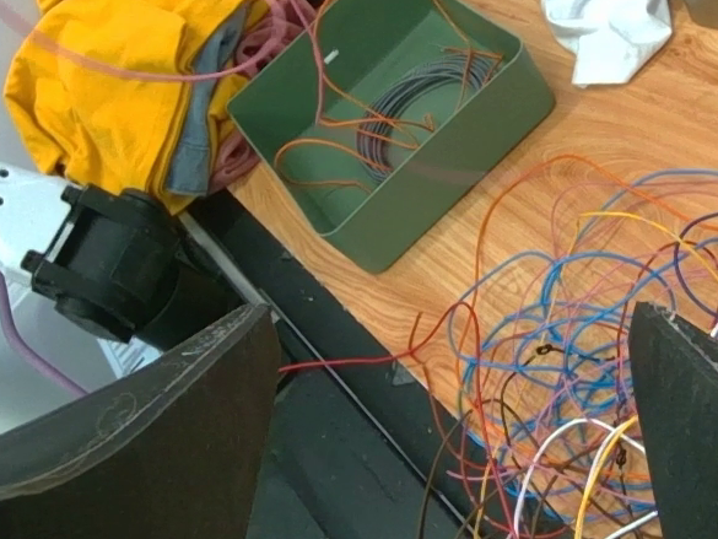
* **measured depth of the spot at <471, 251>:** 514 mm.
* **distance camera to the spot at <325, 28>:** 636 mm.
* **the spot at <303, 75> z-depth:** 652 mm.
* **camera-to-spot at <511, 238> distance:** 500 mm.
* **the spot at <303, 75> ↔ the spot at <462, 533> distance:** 390 mm.
* **depth offset the spot at <295, 389> relative to the spot at <462, 533>:** 120 mm.
* **the spot at <714, 296> distance to camera:** 401 mm.
